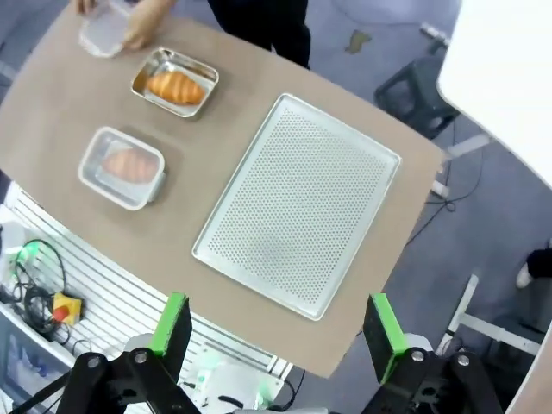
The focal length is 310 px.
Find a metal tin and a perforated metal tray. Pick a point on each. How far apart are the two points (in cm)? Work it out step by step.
Metal tin: at (164, 59), depth ≈ 64.6 cm
Perforated metal tray: at (286, 228), depth ≈ 65.0 cm
Offset across the image ≈ 48.8 cm
Depth offset = 65.0 - 64.6 = 0.4 cm
Straight-line distance = sqrt(offset across the image^2 + depth offset^2) = sqrt(48.8^2 + 0.4^2) = 48.8 cm
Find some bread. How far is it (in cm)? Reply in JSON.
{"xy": [134, 166], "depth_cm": 62.3}
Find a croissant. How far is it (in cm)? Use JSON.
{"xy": [173, 86], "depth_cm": 61.3}
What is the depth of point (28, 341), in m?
0.68
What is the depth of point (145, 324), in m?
0.76
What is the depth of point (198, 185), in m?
0.65
